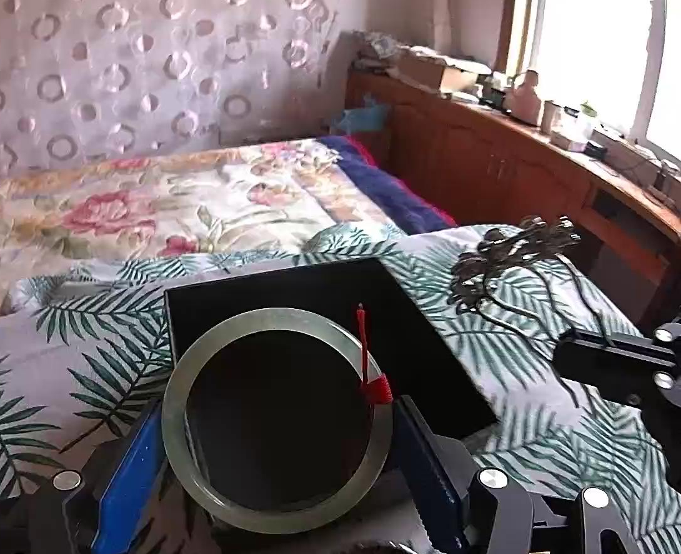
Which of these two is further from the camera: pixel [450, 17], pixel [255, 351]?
Pixel [450, 17].
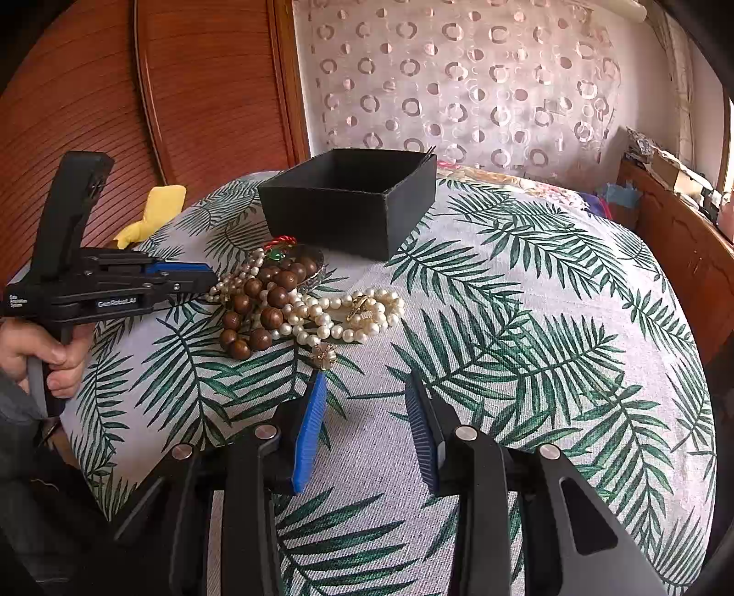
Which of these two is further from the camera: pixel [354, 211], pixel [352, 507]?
Pixel [354, 211].
